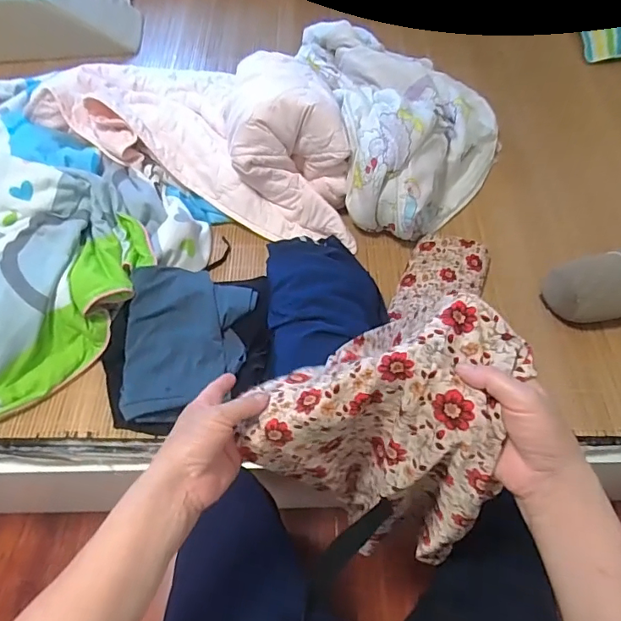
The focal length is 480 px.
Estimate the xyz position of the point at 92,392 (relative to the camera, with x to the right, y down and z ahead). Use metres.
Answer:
(-0.341, 0.128, 0.753)

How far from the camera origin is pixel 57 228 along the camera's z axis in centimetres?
79.3

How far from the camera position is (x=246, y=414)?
44.0cm

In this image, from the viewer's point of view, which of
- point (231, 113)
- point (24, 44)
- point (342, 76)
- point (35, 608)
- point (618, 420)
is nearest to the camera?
point (35, 608)

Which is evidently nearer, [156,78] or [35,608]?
[35,608]

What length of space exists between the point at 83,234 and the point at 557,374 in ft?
2.640

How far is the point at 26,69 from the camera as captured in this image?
122.4 cm

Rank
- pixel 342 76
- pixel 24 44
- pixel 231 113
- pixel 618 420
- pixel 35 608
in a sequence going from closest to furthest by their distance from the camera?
pixel 35 608 → pixel 618 420 → pixel 231 113 → pixel 342 76 → pixel 24 44

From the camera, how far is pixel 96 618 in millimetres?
327

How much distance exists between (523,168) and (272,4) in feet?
2.849

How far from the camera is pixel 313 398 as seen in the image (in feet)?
1.392

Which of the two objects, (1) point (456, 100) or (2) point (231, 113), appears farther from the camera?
(1) point (456, 100)

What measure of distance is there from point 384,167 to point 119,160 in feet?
1.580

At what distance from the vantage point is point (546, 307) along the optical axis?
82.6cm

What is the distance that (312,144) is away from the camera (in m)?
0.843

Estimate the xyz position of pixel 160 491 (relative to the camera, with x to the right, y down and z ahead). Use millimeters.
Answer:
(-117, 141, 376)

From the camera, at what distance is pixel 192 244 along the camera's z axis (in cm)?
85.5

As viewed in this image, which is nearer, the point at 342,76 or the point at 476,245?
the point at 476,245

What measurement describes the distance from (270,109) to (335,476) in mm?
597

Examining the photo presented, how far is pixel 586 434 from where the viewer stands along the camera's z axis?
2.406 ft

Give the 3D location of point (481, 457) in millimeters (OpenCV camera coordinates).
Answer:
(131, 112, 367)

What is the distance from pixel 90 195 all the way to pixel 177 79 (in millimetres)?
431

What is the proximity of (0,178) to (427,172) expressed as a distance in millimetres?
714
